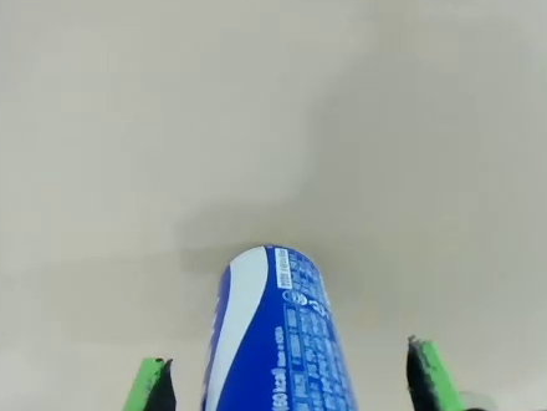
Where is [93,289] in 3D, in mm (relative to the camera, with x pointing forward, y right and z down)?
(229, -98, 44)

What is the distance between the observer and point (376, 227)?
21.1 centimetres

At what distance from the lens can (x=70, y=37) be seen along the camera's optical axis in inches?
7.31

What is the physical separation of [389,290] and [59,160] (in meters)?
0.18

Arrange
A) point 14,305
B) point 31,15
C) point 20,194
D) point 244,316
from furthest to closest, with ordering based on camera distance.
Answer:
1. point 14,305
2. point 20,194
3. point 31,15
4. point 244,316

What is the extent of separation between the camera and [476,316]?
0.741 feet

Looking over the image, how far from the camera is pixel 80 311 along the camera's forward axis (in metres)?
0.23

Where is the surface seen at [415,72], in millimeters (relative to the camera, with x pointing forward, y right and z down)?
(186, 62, -59)

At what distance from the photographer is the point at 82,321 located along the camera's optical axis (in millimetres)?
236

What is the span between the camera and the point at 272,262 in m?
0.17

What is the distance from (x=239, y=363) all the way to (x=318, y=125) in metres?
0.11

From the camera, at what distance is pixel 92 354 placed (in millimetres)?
244

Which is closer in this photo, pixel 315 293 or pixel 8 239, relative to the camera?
pixel 315 293

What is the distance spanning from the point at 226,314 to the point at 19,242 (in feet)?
0.48

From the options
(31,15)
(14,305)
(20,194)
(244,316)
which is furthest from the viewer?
(14,305)

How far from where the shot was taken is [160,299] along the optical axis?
22.9 centimetres

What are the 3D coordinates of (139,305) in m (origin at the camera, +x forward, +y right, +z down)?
(0.231, -0.072, 0.053)

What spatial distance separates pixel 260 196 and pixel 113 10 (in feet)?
0.36

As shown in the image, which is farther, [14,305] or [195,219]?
[14,305]

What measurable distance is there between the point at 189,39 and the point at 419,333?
189 millimetres

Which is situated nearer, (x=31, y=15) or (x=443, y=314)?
(x=31, y=15)

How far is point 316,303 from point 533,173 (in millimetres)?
134

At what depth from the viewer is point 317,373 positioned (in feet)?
0.39
